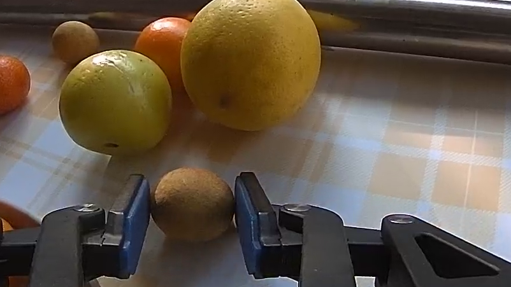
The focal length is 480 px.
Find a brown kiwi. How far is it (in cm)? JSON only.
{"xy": [193, 212], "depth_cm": 13.1}
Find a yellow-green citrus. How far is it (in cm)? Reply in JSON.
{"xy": [115, 102], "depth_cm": 18.6}
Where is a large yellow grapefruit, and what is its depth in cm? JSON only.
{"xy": [250, 56], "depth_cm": 17.0}
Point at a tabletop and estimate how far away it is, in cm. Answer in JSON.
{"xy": [500, 174], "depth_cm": 14.4}
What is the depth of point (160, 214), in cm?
13.4
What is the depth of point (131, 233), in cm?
10.4
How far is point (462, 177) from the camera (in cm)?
14.9
